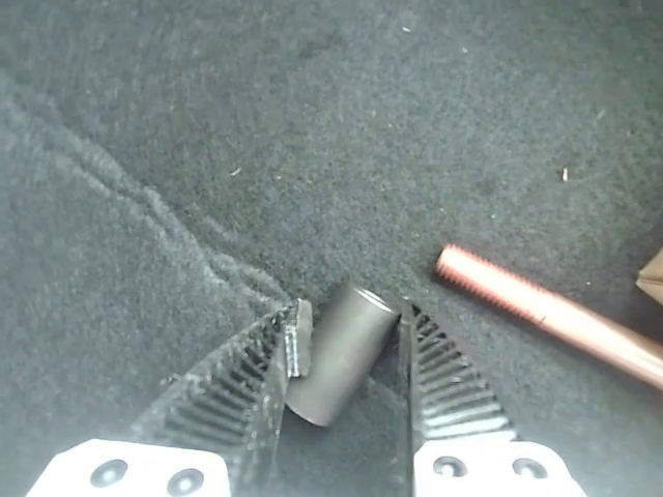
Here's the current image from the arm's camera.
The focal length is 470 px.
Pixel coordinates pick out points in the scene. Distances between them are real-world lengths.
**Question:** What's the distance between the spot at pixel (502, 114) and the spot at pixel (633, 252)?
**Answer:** 5.3 centimetres

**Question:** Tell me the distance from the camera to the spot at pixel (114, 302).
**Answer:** 14.3 centimetres

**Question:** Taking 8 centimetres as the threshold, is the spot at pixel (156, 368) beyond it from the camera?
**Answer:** Yes

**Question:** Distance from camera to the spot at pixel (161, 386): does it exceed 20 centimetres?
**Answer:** No

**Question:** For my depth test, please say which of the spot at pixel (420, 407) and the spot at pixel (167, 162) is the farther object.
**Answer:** The spot at pixel (167, 162)

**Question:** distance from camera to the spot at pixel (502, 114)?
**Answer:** 13.5 centimetres

